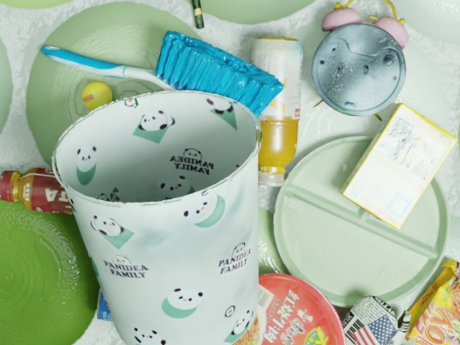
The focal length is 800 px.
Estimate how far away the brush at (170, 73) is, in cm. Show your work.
Edge pixels: (43, 46), (268, 105)
True span across the line of sight ~ 29.2 cm
Span in pixels = sqrt((268 - 43)**2 + (105 - 46)**2) = 233 px
Distance from the camera = focal length * true span / span in pixels = 800 * 29.2 / 233 = 100.3 cm
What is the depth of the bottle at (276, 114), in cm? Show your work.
Edge pixels: (276, 37), (276, 186)
True span across the line of sight ~ 19.1 cm
Span in pixels = 186 - 37 = 149 px
Distance from the camera = focal length * true span / span in pixels = 800 * 19.1 / 149 = 102.6 cm
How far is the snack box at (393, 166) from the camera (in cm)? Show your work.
Edge pixels: (429, 120), (368, 212)
True span across the line of sight ~ 14.1 cm
Span in pixels = sqrt((429 - 368)**2 + (212 - 120)**2) = 110 px
Distance from the camera = focal length * true span / span in pixels = 800 * 14.1 / 110 = 102.5 cm
